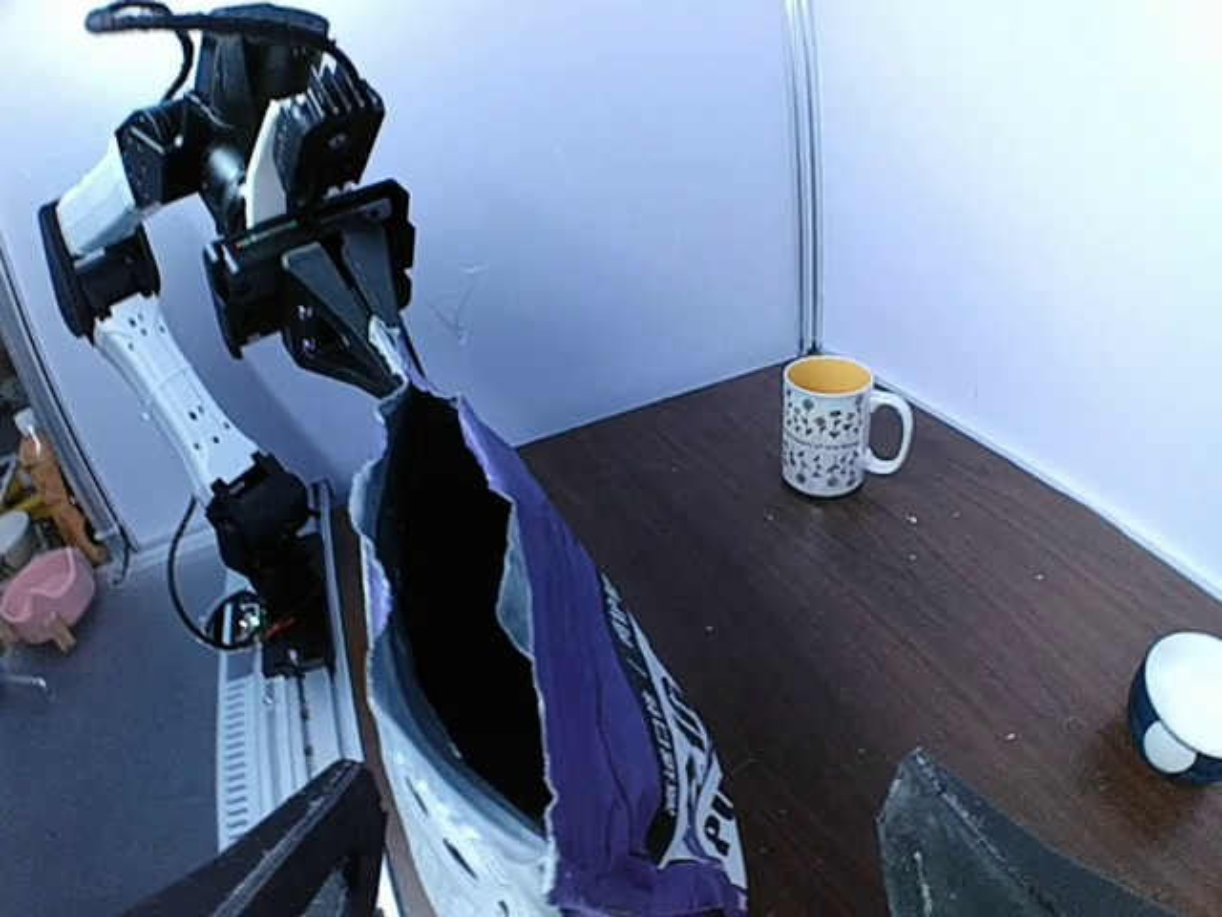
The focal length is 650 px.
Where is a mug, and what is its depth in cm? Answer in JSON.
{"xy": [833, 400], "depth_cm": 56.3}
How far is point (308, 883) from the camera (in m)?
0.07
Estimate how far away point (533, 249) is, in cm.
74.0
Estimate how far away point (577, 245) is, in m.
0.76
